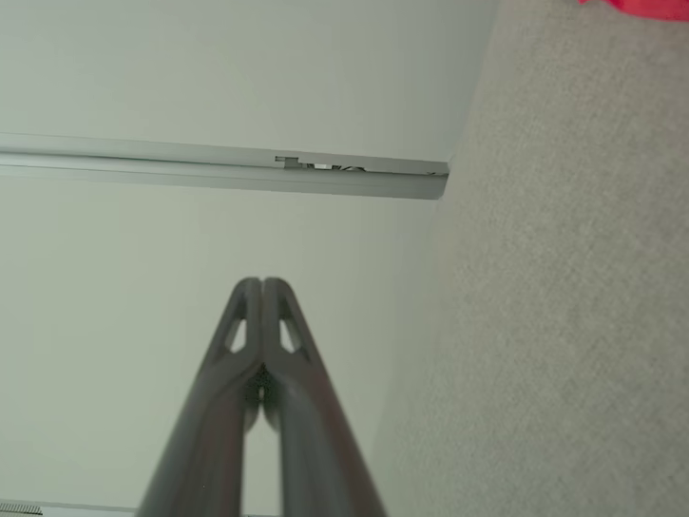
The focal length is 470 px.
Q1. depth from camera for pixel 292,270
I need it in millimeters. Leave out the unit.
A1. 837

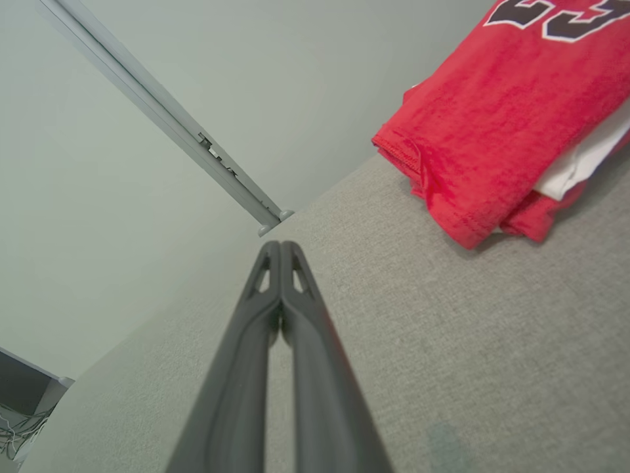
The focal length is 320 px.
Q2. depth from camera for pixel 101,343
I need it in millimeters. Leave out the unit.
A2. 1004

